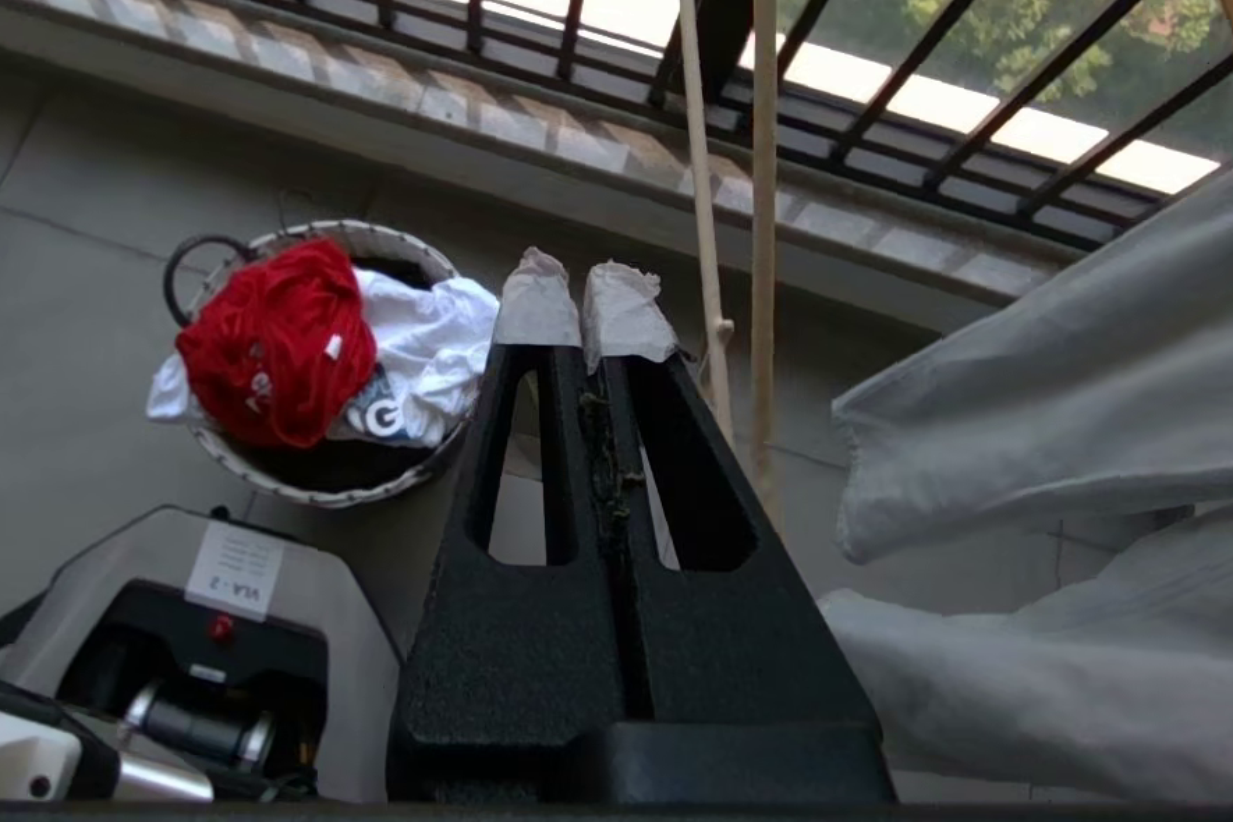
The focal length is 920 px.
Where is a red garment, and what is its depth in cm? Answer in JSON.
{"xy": [276, 385], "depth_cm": 104.6}
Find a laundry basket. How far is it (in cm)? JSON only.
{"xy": [337, 475], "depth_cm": 114.9}
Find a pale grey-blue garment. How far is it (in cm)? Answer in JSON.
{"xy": [1155, 388], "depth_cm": 57.7}
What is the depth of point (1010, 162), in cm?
121.3
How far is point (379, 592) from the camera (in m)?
1.39
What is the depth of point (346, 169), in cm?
157.7
